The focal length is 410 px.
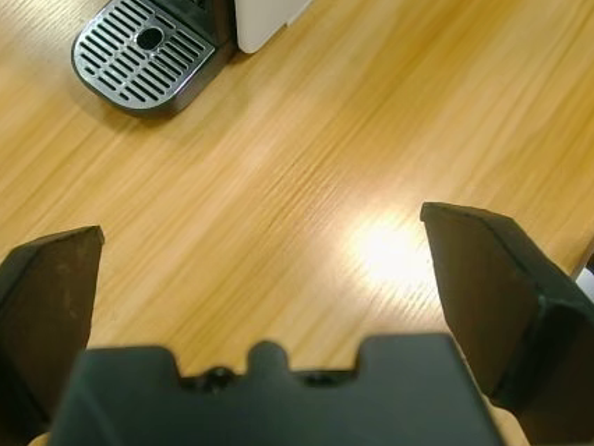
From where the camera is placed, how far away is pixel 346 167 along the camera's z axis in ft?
0.994

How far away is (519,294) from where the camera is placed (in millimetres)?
82

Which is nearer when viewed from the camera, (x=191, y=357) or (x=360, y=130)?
(x=191, y=357)

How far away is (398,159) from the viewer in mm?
309

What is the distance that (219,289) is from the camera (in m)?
0.269

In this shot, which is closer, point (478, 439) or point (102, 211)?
point (478, 439)

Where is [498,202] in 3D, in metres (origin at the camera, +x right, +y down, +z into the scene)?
(0.140, -0.013, 0.307)

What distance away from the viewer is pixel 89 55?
0.918ft

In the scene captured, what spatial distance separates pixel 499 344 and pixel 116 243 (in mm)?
246

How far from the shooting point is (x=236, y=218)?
284mm

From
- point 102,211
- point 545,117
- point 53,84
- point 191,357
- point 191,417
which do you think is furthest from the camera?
point 545,117

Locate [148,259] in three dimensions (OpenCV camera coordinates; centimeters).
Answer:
(-10.0, 2.5, 26.9)

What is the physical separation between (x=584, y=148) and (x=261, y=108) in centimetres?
23.7

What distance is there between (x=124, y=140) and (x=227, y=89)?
84 millimetres

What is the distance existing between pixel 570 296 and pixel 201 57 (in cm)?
27.0

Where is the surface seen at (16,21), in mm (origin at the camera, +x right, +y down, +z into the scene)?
(-215, -155, 311)

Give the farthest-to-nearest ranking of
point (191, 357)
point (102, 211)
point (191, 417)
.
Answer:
point (102, 211) > point (191, 357) > point (191, 417)

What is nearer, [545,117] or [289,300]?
[289,300]

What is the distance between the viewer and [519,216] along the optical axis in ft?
1.002

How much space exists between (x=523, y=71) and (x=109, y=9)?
12.09 inches

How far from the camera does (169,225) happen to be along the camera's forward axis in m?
0.278

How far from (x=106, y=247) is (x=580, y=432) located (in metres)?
0.265

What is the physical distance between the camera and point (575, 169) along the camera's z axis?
0.320 m
